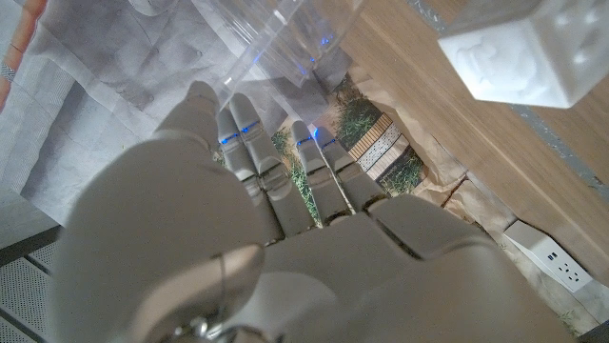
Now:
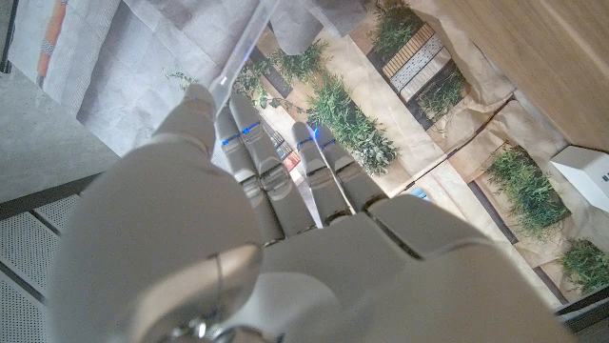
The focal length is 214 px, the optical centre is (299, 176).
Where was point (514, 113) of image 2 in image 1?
[468, 192]
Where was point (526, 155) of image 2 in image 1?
[483, 230]
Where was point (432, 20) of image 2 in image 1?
[389, 110]
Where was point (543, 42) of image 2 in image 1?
[484, 154]
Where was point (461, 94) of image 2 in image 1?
[420, 177]
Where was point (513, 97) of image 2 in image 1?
[466, 177]
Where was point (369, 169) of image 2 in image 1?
hidden
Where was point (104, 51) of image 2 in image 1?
[55, 129]
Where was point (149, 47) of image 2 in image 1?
[107, 126]
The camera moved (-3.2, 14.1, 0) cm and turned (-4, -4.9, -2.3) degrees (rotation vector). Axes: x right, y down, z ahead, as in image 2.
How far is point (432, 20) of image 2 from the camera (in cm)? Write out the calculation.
Match in image 1: (389, 110)
Lens distortion: small, but non-square pixels can throw off triangulation
Depth by eye: about 44.0 cm
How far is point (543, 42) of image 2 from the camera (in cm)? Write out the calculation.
Match in image 1: (484, 154)
Lens distortion: small, but non-square pixels can throw off triangulation
Depth by eye: about 32.2 cm
